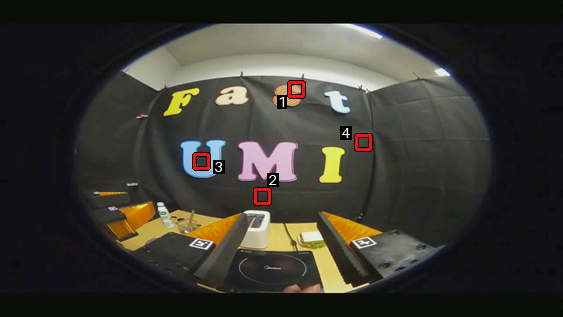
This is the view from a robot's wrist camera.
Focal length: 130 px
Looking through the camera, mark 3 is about 751 millimetres away.
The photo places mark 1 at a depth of 754 millimetres.
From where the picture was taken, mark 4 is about 804 millimetres away.
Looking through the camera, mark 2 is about 798 millimetres away.
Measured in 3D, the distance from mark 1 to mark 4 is 639 millimetres.
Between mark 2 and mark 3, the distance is 480 millimetres.
